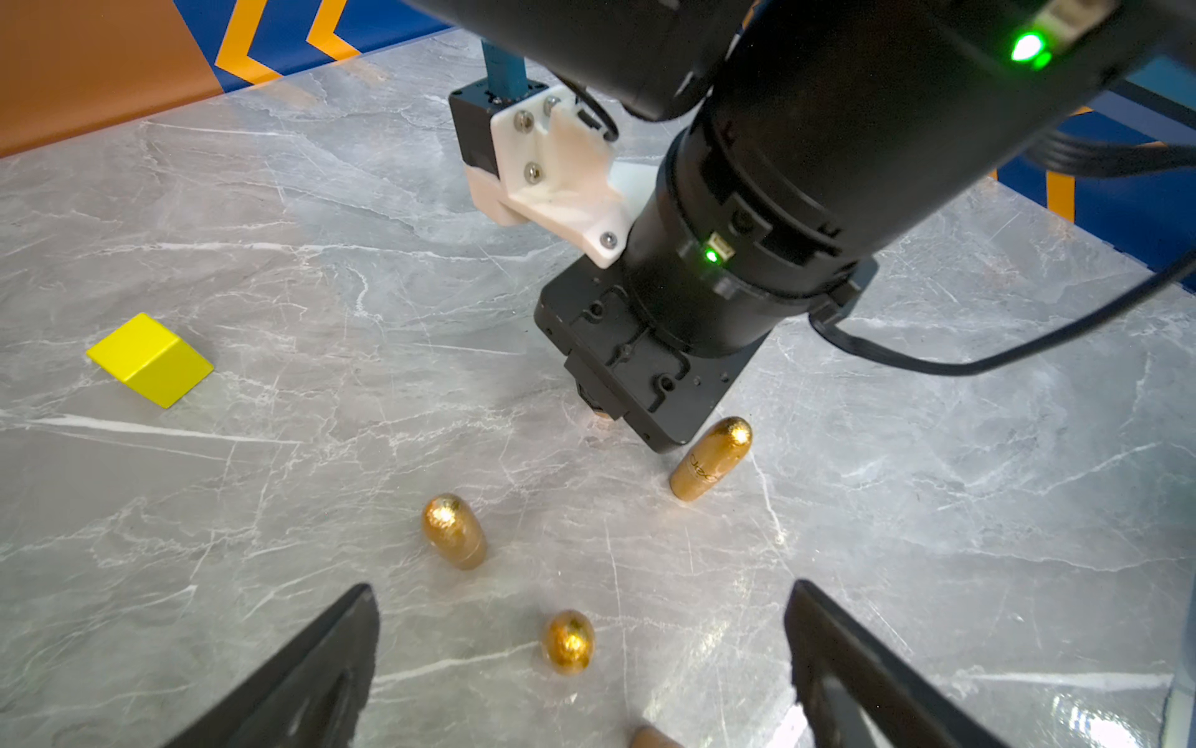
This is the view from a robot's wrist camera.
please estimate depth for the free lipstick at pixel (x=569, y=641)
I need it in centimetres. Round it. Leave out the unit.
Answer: 13
